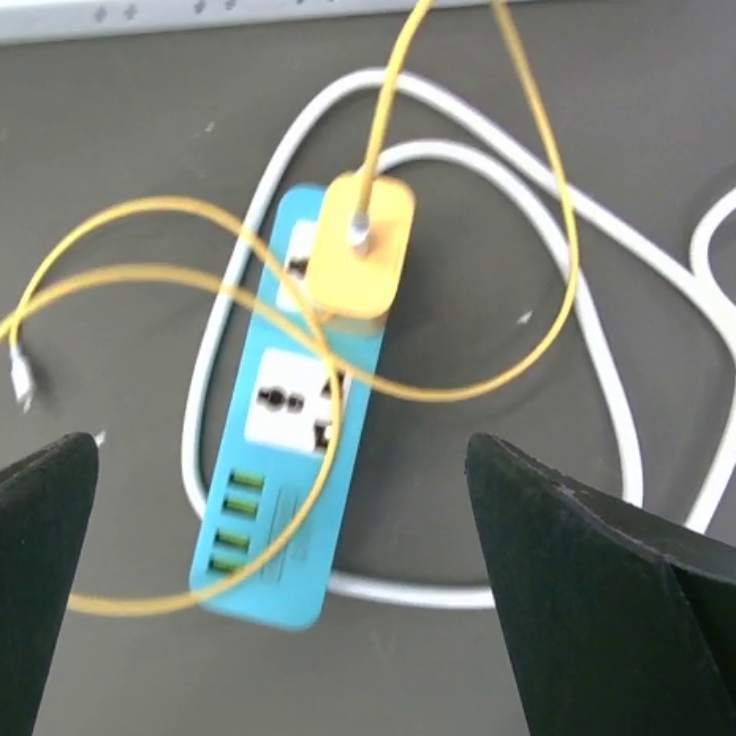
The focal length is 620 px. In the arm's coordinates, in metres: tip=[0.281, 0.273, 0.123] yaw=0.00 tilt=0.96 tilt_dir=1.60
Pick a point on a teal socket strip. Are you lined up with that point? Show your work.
Teal socket strip: at (282, 507)
Spot straight below the gripper: (291, 435)
Offset right in the picture ≈ -0.003 m
Offset up in the picture ≈ -0.025 m
Picture right, in the arm's axes = (cos(yaw), sin(yaw)) = (cos(0.00), sin(0.00)) = (1.000, 0.000)
Picture up, in the arm's axes = (-sin(yaw), cos(yaw)) = (0.000, 1.000)
Move = offset right × picture right + offset up × picture up = -0.003 × (1.000, 0.000) + (-0.025) × (0.000, 1.000) = (-0.003, -0.025) m
Goal = tip + move = (0.281, 0.273) + (-0.003, -0.025) = (0.278, 0.248) m
Length of the move = √((-0.003)² + (-0.025)²) = 0.025 m
Lined up (within 0.02 m)? 0.025 ≥ 0.02, so no
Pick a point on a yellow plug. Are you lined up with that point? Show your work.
Yellow plug: at (363, 250)
Spot straight below the gripper: (291, 435)
Offset right in the picture ≈ 0.022 m
Offset up in the picture ≈ 0.054 m
Picture right, in the arm's axes = (cos(yaw), sin(yaw)) = (cos(0.00), sin(0.00)) = (1.000, 0.000)
Picture up, in the arm's axes = (-sin(yaw), cos(yaw)) = (0.000, 1.000)
Move = offset right × picture right + offset up × picture up = 0.022 × (1.000, 0.000) + 0.054 × (0.000, 1.000) = (0.022, 0.054) m
Goal = tip + move = (0.281, 0.273) + (0.022, 0.054) = (0.303, 0.327) m
Length of the move = √(0.022² + 0.054²) = 0.058 m
Lined up (within 0.02 m)? 0.058 ≥ 0.02, so no
